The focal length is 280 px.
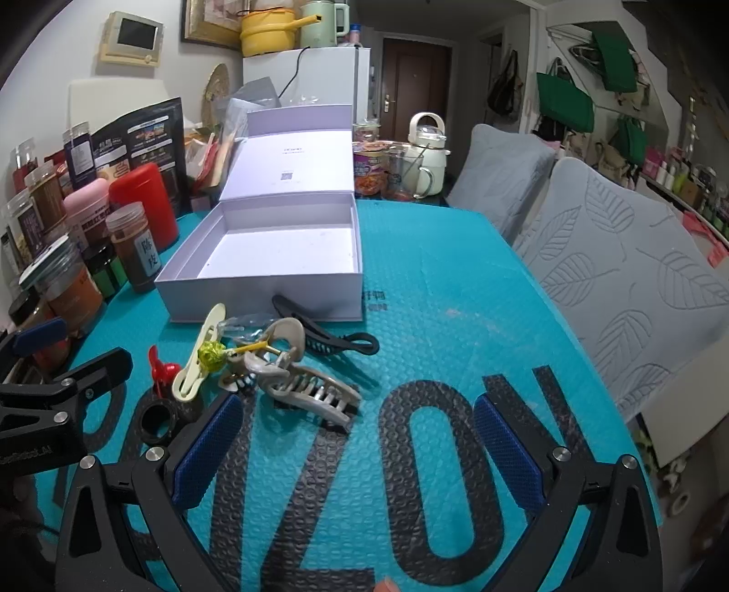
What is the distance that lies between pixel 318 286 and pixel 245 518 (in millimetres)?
204

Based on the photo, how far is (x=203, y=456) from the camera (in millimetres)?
72

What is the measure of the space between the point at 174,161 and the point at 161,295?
1.107 feet

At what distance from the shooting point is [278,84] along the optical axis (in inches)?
31.15

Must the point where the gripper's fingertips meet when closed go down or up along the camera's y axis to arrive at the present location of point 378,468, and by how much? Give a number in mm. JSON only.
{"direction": "down", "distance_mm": 75}

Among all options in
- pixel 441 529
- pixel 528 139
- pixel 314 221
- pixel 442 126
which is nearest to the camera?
pixel 441 529

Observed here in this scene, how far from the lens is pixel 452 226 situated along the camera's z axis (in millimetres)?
444

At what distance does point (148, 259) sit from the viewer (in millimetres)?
295

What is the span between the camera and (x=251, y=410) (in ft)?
0.675

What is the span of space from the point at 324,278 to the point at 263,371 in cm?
11.0

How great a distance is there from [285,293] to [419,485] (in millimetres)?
200

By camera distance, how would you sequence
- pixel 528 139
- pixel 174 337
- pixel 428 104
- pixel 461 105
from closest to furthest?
pixel 174 337 → pixel 528 139 → pixel 461 105 → pixel 428 104

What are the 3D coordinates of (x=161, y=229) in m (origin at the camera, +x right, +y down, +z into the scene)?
(-0.331, -0.138, 0.374)

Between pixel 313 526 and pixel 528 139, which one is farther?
pixel 528 139

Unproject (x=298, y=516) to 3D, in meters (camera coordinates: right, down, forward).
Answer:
(-0.040, 0.137, 0.147)

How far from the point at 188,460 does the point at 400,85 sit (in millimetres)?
4096

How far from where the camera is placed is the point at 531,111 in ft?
4.003

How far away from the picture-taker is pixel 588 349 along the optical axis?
12.81 inches

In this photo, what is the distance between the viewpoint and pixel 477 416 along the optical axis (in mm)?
104

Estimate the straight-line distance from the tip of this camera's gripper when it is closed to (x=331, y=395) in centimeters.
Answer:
7.9

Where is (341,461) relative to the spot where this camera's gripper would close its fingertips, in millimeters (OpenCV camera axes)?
(-13, 71, 51)

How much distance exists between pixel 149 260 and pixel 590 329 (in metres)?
0.652

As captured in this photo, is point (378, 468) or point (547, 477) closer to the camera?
point (547, 477)

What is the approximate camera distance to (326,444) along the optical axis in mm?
190

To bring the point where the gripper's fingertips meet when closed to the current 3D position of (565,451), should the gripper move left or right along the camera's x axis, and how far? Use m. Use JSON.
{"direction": "right", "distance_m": 0.061}

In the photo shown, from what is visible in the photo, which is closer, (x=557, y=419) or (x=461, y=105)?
(x=557, y=419)

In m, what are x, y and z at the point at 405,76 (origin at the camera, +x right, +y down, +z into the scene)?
(0.620, -3.062, 2.685)
